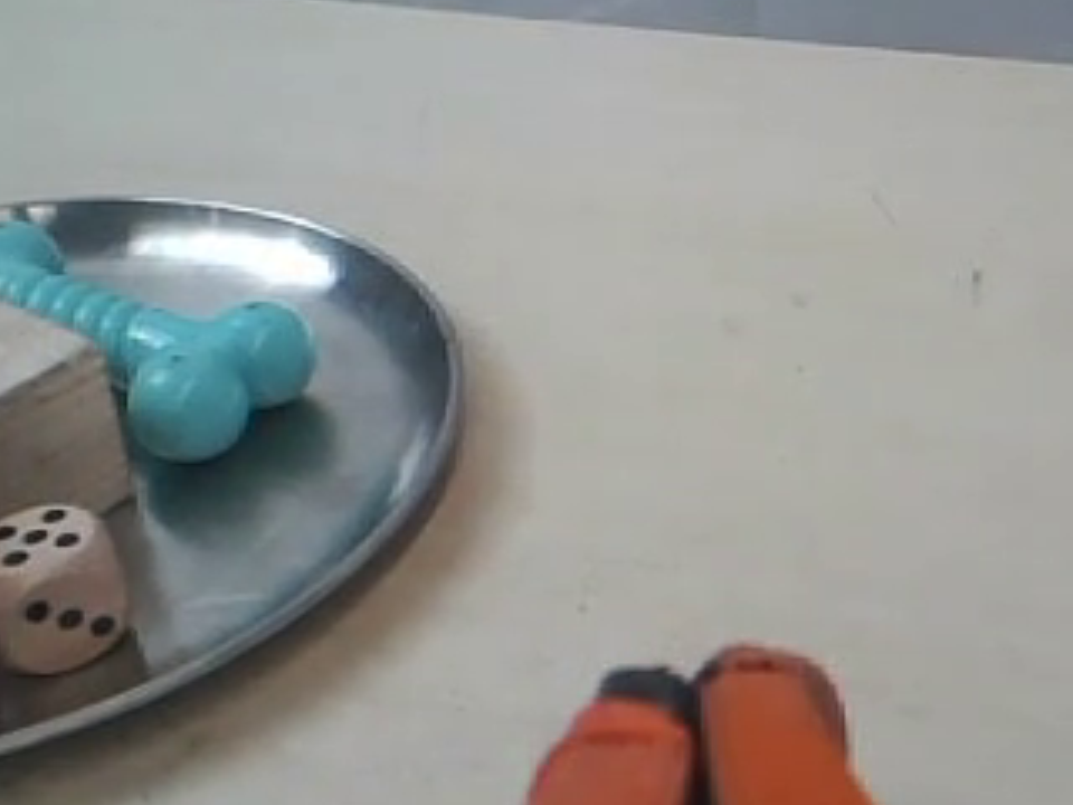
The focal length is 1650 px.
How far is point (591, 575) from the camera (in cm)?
41.1
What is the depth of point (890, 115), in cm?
63.8
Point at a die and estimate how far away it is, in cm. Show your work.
Location: (48, 585)
Edges: (27, 507), (75, 668)
Size in the image = √((75 - 27)² + (668 - 507)²) = 168 px
Actual size ≈ 3.9 cm
Depth = focal length × actual size / size in the image = 1650 × 3.9 / 168 = 38.3 cm
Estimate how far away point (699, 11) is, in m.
0.842
